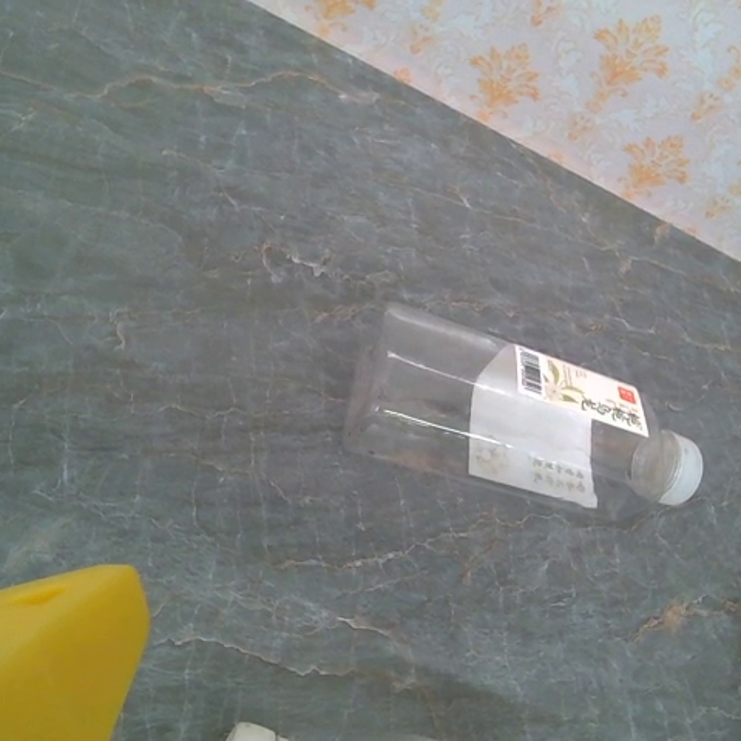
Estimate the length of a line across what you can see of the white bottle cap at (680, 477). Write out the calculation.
Actual span ≈ 3.6 cm
Endpoints: (679, 503), (684, 437)
Span in the image = √((684 − 679)² + (503 − 437)²) = 66 px
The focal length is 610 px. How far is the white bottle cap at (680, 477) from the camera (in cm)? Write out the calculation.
Depth = focal length × actual span ÷ span in the image = 610 × 3.6 ÷ 66 = 33.3 cm
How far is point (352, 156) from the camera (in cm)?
40.7
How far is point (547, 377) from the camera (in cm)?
30.6
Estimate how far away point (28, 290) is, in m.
0.273
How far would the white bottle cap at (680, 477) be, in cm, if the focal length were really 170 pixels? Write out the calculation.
Depth = focal length × actual span ÷ span in the image = 170 × 3.6 ÷ 66 = 9.3 cm
